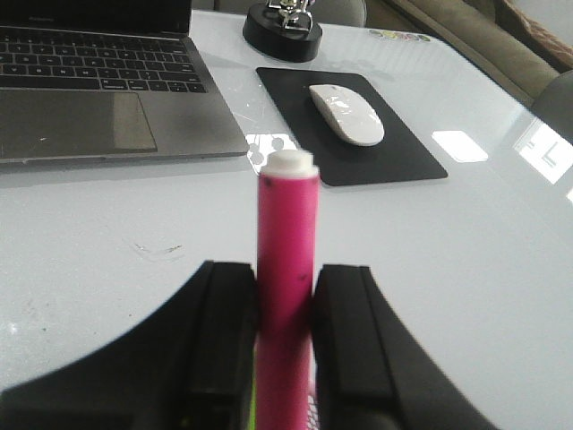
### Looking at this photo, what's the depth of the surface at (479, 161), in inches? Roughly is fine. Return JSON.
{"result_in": 21}

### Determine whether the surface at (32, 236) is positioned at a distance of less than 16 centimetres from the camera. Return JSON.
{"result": false}

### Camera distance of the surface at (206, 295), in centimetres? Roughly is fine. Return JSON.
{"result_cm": 10}

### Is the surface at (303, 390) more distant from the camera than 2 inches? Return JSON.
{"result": true}

